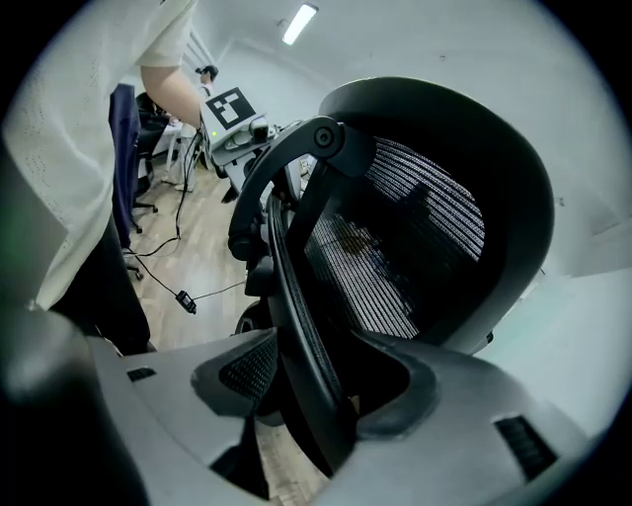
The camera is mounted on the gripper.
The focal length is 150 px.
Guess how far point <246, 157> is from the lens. Roughly 18.7 centimetres from the viewpoint.
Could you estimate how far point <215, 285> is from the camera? Estimated at 102.7 centimetres.
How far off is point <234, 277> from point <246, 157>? Around 120.0 centimetres.
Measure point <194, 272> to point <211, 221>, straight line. 74.7 centimetres or so.
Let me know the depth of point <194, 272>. Roughly 98.8 centimetres from the viewpoint.
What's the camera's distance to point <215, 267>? 113.6 centimetres or so.
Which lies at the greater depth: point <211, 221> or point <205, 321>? That's point <211, 221>.
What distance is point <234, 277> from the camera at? That's 117.5 centimetres.
